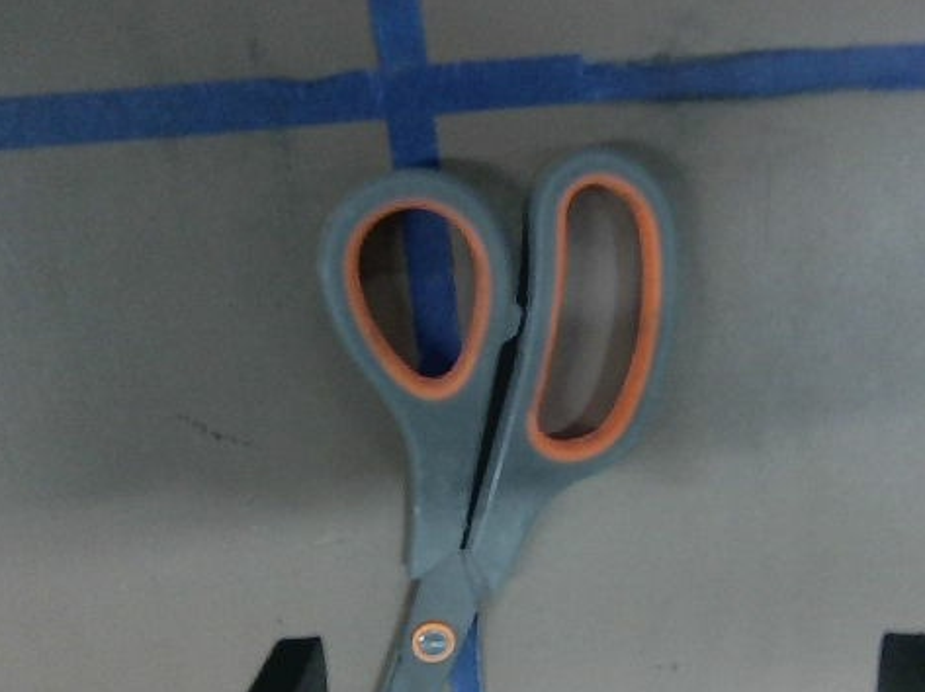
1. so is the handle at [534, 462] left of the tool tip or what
Yes.
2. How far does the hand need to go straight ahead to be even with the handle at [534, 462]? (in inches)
Around 2.2 in.
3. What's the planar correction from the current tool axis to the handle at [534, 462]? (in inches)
0.5 in to the left and 0.8 in up.
